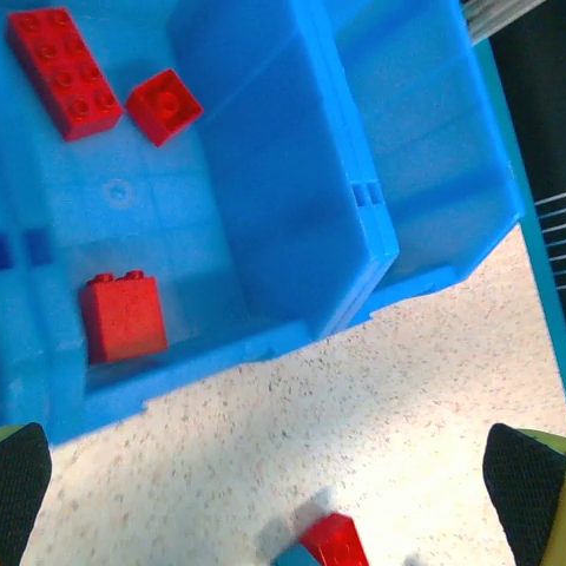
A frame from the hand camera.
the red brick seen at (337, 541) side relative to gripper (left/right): right
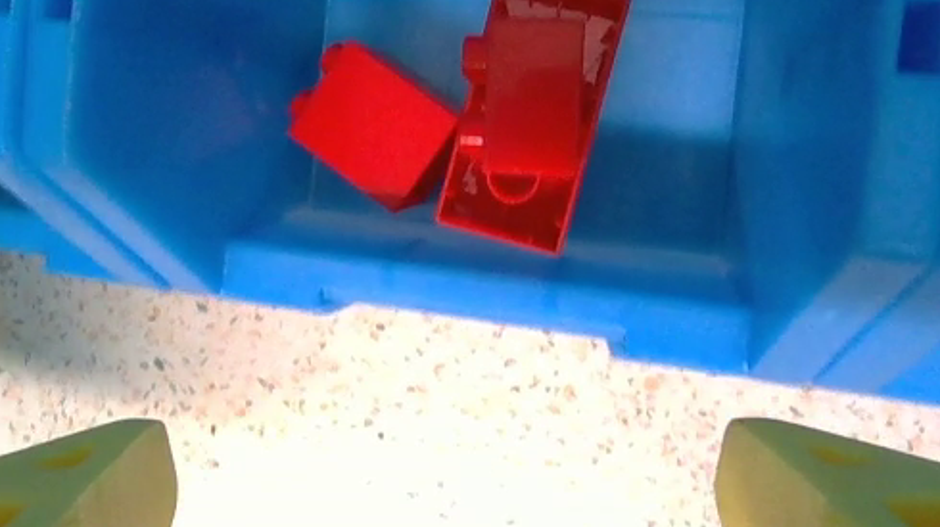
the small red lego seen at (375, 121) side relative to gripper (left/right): left
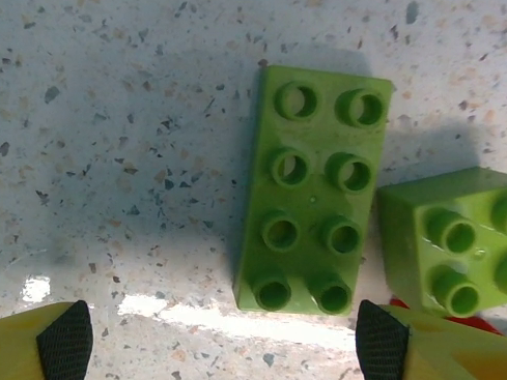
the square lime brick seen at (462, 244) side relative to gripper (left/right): right
